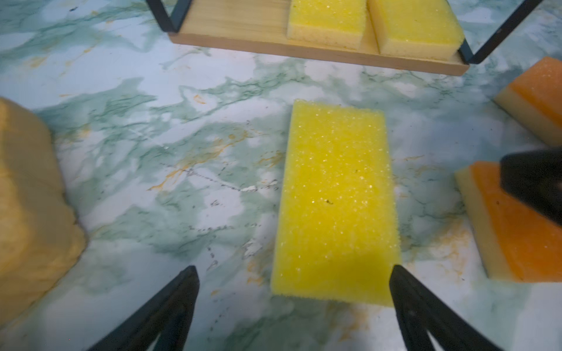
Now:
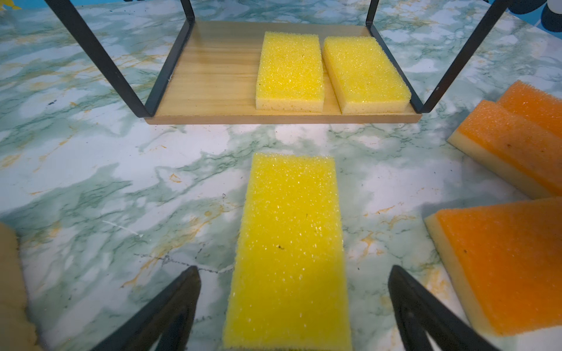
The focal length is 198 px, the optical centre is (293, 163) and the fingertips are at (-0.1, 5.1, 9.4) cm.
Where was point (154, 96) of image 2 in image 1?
[178, 12]
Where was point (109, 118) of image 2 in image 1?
[131, 32]
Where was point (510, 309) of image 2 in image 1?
[535, 259]
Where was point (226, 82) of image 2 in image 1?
[255, 5]
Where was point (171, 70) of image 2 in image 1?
out of view
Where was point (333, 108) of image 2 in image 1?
[370, 47]
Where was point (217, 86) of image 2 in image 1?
[245, 9]
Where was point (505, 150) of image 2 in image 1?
[560, 112]
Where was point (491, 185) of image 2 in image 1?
[532, 149]
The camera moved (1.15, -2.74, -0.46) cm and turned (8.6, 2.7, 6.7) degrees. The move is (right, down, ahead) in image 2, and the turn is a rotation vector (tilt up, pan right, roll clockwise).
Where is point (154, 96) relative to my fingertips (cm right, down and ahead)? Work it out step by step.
In image 1: (178, 12)
Lens distortion: small, but non-square pixels can throw off triangulation
Depth ≈ 20.5 cm
Right of the camera ≈ -14.6 cm
Down from the camera ≈ -6.5 cm
From the fingertips = (right, down, depth) - fingertips = (-14.6, -6.5, 20.5) - (-0.1, 5.1, 9.4) = (-14.5, -11.6, 11.1) cm
Between the fingers? no
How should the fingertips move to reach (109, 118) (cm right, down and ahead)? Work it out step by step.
In image 1: (131, 32)
Lens distortion: small, but non-square pixels can throw off triangulation
Depth ≈ 20.4 cm
Right of the camera ≈ -19.2 cm
Down from the camera ≈ -4.3 cm
From the fingertips = (right, down, depth) - fingertips = (-19.2, -4.3, 20.4) - (-0.1, 5.1, 9.4) = (-19.1, -9.4, 11.0) cm
Between the fingers? no
